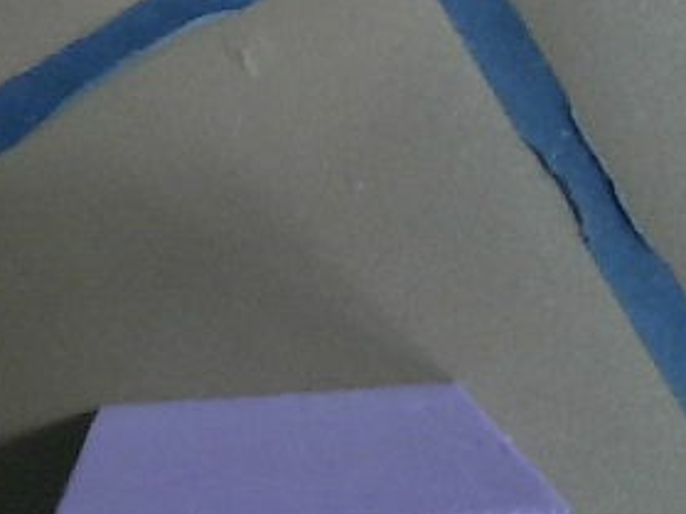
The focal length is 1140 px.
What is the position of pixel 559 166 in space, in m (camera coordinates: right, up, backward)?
(0.035, 0.015, -0.191)

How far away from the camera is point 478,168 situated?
0.623ft

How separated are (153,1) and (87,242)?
1.62 inches

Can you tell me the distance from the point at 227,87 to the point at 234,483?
0.220ft

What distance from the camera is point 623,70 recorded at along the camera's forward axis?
0.19m

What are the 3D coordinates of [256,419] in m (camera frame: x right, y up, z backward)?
(-0.014, -0.025, -0.179)

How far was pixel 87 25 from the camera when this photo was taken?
0.590ft

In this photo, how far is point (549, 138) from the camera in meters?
0.19

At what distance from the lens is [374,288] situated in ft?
0.63

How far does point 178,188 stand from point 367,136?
0.106ft

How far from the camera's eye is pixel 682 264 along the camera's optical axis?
0.642 feet

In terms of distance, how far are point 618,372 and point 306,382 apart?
0.169 feet

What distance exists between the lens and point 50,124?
0.595 ft

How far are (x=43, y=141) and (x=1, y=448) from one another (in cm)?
5.2

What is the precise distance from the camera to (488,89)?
18.8cm

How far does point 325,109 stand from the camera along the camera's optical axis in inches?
7.31

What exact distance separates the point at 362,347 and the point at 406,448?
0.03 metres

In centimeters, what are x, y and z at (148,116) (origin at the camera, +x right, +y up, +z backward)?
(-3.2, 2.3, -18.3)
